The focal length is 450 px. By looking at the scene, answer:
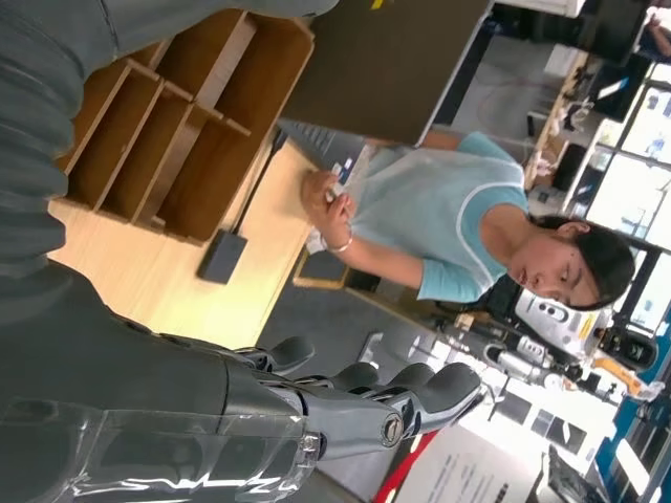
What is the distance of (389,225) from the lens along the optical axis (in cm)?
104.6

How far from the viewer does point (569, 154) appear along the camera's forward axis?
8.440ft

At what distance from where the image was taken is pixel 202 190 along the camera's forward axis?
1.261ft

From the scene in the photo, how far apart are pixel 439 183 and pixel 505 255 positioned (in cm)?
21.0

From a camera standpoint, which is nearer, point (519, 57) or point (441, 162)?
point (441, 162)

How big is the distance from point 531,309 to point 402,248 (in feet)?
3.79

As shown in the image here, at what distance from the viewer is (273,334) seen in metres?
2.05

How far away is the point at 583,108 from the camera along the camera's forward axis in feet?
8.21

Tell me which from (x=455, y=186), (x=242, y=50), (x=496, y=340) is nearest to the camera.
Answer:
(x=242, y=50)

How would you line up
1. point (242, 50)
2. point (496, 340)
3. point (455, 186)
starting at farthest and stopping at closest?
point (496, 340)
point (455, 186)
point (242, 50)

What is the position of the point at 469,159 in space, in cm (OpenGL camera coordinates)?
(29.6, 20.2, -97.8)

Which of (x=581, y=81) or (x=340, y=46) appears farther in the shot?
(x=581, y=81)

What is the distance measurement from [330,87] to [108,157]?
25.0 cm

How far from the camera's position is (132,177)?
0.34 m

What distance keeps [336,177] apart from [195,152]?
1.088ft

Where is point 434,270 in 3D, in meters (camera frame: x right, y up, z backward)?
(0.222, -0.044, -0.996)

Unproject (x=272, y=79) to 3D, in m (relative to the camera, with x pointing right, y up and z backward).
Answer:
(-0.051, 0.140, -0.373)

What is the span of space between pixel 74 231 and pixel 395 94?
1.035 ft

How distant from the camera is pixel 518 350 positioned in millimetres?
2008

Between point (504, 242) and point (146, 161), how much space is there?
767 mm

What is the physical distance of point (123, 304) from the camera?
494 millimetres

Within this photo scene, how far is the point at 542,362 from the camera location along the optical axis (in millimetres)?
1962

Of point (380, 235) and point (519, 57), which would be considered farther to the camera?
point (519, 57)
